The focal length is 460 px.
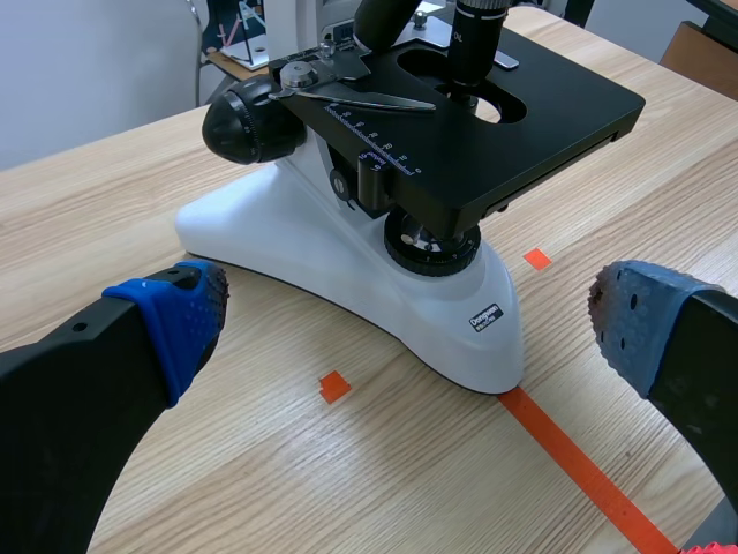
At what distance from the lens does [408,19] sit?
230mm

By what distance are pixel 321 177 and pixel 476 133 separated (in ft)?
0.462

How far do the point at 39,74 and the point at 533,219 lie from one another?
1.153 metres

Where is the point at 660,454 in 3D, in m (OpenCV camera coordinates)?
(0.192, 0.113, 0.300)

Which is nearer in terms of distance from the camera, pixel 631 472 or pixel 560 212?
pixel 631 472

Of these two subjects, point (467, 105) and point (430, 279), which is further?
point (430, 279)

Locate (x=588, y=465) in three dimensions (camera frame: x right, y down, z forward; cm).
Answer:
(14.1, 11.8, 29.5)

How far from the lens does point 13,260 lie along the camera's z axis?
386mm

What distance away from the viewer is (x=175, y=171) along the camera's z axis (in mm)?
464

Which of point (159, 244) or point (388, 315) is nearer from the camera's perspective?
point (388, 315)

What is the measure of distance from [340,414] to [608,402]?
0.191 metres

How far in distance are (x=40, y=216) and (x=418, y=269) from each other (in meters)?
0.365

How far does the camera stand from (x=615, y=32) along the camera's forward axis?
176.2cm

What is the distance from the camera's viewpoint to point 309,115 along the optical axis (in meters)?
0.226

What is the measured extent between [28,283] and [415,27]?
0.361 meters

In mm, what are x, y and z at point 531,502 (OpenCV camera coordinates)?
(98, 135, 280)

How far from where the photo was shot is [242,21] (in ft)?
3.819

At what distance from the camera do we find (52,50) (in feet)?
3.353

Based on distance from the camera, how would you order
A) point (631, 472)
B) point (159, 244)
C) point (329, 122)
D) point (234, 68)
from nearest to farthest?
point (329, 122)
point (631, 472)
point (159, 244)
point (234, 68)

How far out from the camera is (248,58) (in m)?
1.150

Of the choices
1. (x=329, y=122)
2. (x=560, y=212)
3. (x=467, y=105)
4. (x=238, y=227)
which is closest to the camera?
(x=329, y=122)

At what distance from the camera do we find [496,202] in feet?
0.612

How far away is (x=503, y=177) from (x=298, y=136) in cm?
16.1
